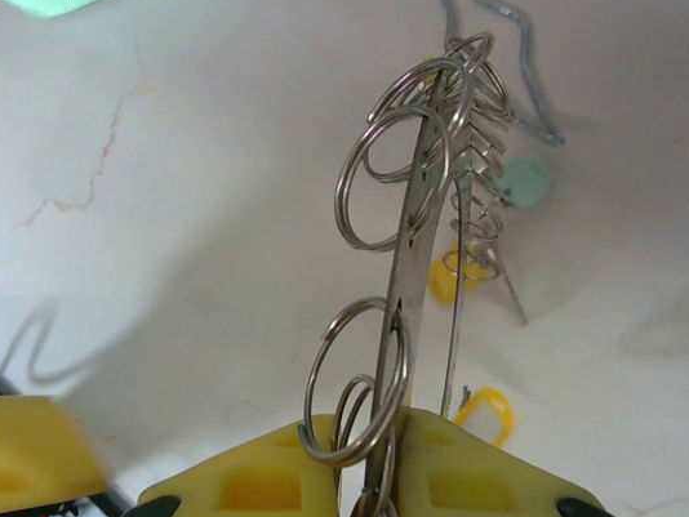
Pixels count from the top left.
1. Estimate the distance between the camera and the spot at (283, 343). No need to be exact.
Approx. 29 cm.
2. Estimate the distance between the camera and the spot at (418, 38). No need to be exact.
Approx. 28 cm.
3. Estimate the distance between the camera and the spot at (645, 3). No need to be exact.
Approx. 23 cm.
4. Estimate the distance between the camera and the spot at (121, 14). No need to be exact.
Approx. 38 cm.
